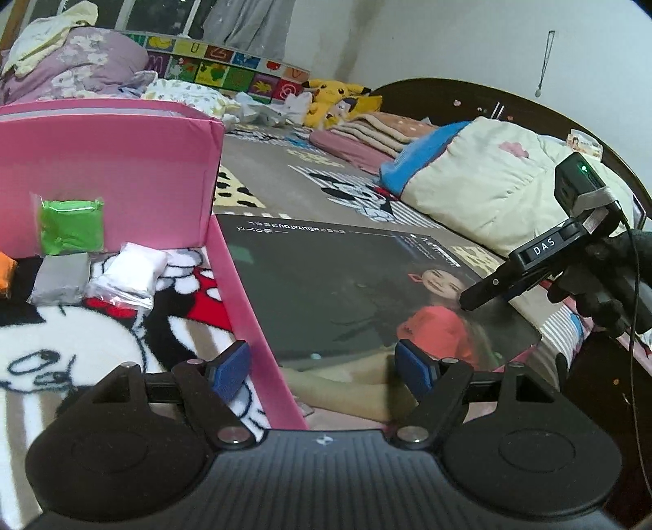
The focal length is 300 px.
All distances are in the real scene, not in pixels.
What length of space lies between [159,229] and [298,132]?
4.734ft

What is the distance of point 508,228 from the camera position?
0.549 m

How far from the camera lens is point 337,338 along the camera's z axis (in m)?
0.164

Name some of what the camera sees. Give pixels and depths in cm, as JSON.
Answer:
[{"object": "dark headboard", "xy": [448, 98], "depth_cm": 119.3}, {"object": "Pikachu plush", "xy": [330, 98], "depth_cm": 162.3}]

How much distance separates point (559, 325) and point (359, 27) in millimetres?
2192

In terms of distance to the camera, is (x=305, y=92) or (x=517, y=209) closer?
(x=517, y=209)

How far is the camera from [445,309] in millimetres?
234

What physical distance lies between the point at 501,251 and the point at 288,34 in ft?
5.866

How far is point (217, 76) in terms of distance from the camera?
55.20 inches

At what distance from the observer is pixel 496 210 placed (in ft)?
1.839

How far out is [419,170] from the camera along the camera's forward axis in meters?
0.664

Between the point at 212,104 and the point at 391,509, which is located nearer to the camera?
the point at 391,509

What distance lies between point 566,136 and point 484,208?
29.10 inches

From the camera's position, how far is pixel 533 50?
86.6 centimetres

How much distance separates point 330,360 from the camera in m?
0.147

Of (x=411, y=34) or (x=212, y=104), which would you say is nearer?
(x=212, y=104)

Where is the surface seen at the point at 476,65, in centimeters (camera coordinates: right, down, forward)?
(76.2, -102.3, 111.2)

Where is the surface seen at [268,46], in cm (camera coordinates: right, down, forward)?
(-32.7, -133.7, 142.9)
